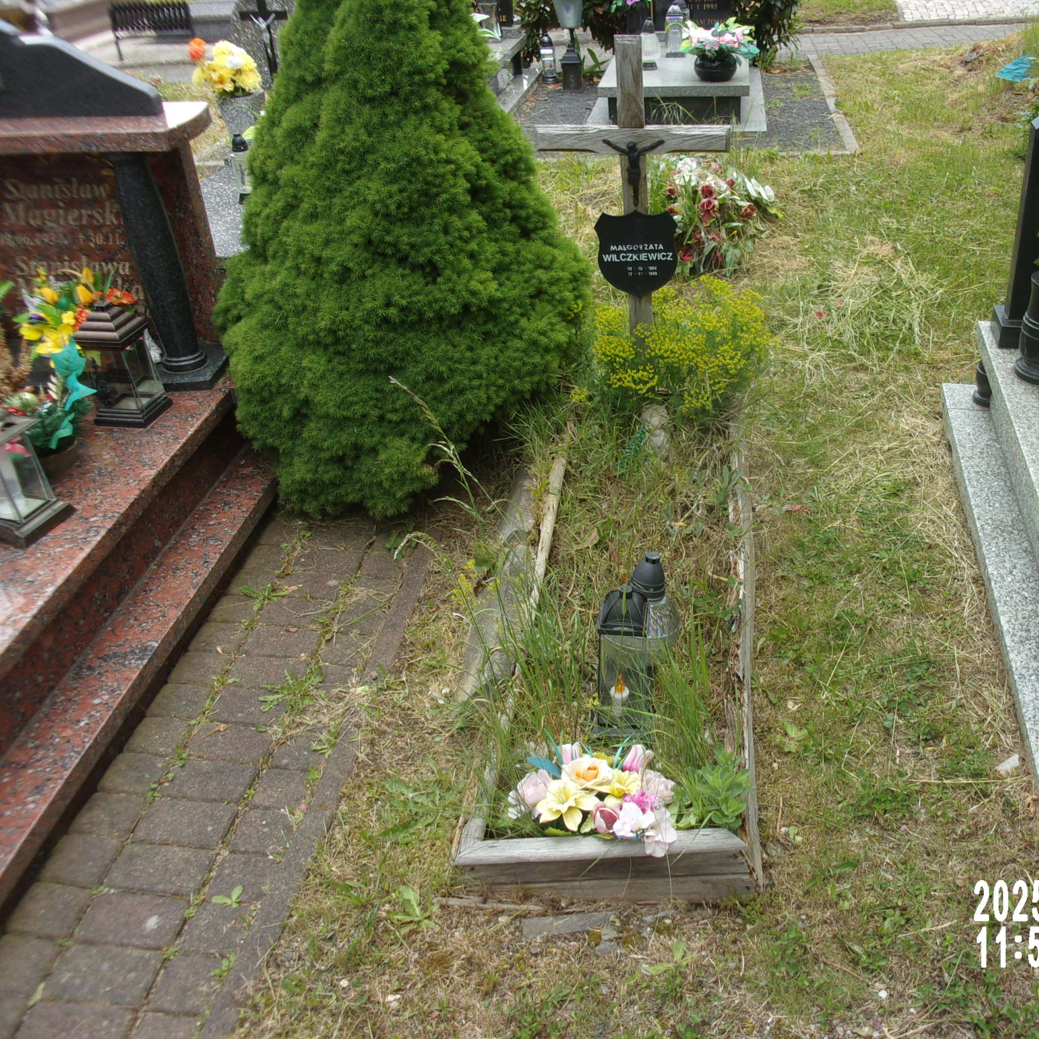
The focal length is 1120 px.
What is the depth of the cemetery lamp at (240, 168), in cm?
475.3
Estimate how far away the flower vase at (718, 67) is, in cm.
725.2
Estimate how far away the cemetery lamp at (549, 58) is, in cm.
861.9
